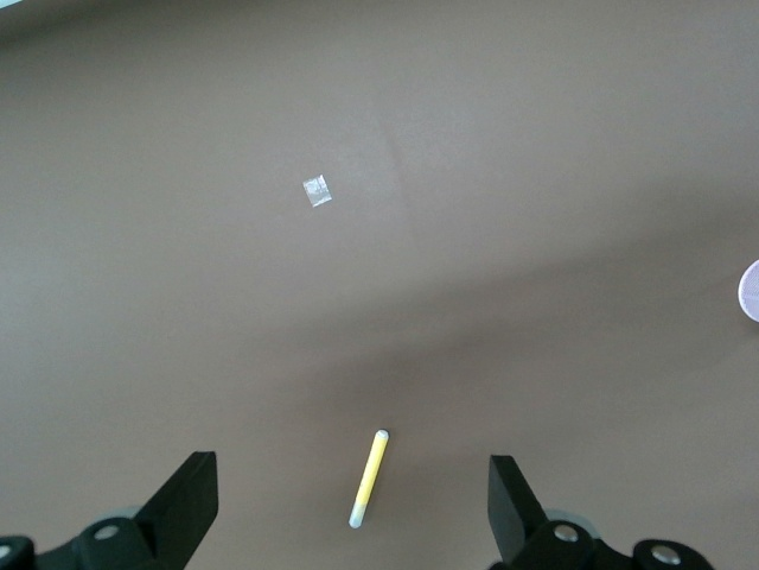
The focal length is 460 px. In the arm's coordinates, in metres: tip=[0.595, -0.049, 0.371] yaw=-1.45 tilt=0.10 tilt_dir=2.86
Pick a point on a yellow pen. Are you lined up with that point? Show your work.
Yellow pen: pixel (381, 438)
Spot straight below the gripper: (386, 286)
Gap right in the picture ≈ -0.011 m
Gap up in the picture ≈ -0.187 m
Picture right, in the arm's axes = (cos(yaw), sin(yaw)) = (cos(-1.45), sin(-1.45)) = (0.121, -0.993)
Picture up, in the arm's axes = (-sin(yaw), cos(yaw)) = (0.993, 0.121)
Move = gap right × picture right + gap up × picture up = -0.011 × (0.121, -0.993) + (-0.187) × (0.993, 0.121) = (-0.187, -0.012) m
Target = tip + move = (0.595, -0.049) + (-0.187, -0.012) = (0.408, -0.061) m
Length of the move = √((-0.187)² + (-0.012)²) = 0.187 m
Lined up (within 0.02 m)? 0.187 ≥ 0.02, so no
